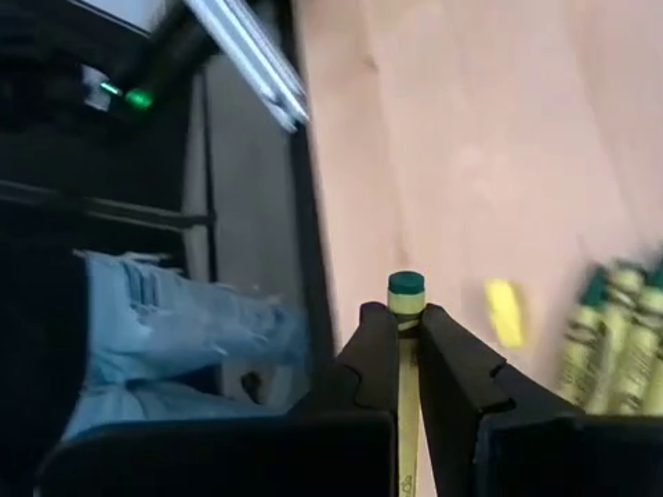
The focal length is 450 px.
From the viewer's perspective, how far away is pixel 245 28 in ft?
0.870

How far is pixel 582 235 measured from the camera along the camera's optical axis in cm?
14.4

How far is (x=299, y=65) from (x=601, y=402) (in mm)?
238

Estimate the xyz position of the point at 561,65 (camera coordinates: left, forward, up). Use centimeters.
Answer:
(-8.4, 15.6, 6.7)

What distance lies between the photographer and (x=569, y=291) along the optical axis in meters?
0.144

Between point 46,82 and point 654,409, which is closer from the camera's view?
point 654,409

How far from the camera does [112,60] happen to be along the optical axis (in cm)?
43.1

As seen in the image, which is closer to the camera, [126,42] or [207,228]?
[126,42]

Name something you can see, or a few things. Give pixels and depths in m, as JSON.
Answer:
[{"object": "yellow stub", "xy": [506, 311], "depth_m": 0.158}]

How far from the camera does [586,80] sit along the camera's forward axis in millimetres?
149

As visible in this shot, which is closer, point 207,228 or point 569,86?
point 569,86

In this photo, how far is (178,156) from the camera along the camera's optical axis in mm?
2078

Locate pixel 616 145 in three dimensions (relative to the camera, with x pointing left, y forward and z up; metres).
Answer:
(-0.094, 0.139, 0.034)

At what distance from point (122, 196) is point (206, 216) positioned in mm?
332

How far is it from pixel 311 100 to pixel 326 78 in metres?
0.016

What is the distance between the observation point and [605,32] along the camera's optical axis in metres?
0.146

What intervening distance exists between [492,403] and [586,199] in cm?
11.2

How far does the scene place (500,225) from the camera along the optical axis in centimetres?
16.6
